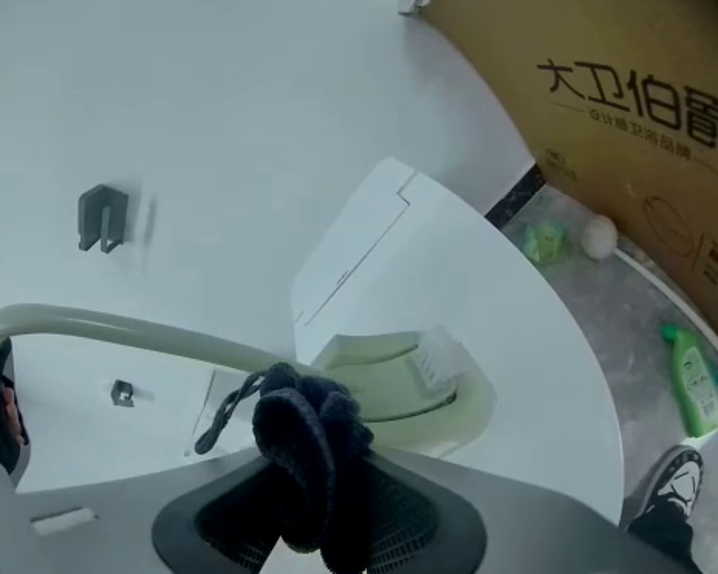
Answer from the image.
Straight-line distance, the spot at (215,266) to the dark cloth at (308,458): 28.6 inches.
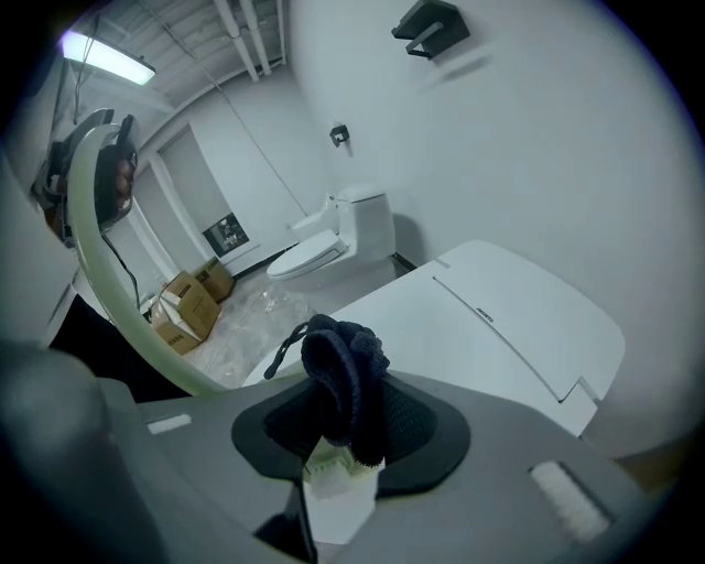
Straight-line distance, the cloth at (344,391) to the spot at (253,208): 106.1 inches.
